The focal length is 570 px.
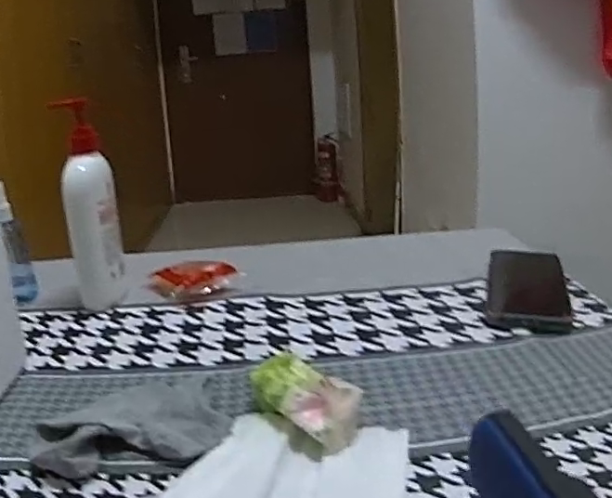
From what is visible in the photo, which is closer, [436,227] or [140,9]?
[436,227]

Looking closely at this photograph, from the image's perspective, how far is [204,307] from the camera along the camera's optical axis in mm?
515

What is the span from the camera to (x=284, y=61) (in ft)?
12.74

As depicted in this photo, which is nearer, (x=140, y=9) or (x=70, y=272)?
(x=70, y=272)

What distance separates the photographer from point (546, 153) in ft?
4.72

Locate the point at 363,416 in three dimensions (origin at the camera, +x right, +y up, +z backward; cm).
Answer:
(3.8, -10.5, -34.8)

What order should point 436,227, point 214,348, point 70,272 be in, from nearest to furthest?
point 214,348
point 70,272
point 436,227

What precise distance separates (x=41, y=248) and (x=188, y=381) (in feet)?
4.93

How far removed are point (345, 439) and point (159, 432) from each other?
4.26 inches

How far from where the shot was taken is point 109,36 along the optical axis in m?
2.54

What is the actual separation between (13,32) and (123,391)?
59.33 inches

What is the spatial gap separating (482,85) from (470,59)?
0.08 m

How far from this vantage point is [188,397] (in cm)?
34.5

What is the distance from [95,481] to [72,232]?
26.8 cm

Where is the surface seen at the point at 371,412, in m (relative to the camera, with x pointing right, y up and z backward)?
(0.043, -0.103, -0.353)

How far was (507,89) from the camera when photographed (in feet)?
4.54

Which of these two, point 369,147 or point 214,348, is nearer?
point 214,348

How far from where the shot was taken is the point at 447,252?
629 millimetres

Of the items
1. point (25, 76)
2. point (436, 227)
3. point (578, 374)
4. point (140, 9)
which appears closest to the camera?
point (578, 374)

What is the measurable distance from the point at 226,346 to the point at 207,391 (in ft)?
0.21

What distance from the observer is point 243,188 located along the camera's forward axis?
413.5 cm

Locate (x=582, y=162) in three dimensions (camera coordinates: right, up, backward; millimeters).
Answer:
(782, 239, -1452)

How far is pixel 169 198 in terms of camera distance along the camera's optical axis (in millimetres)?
3973
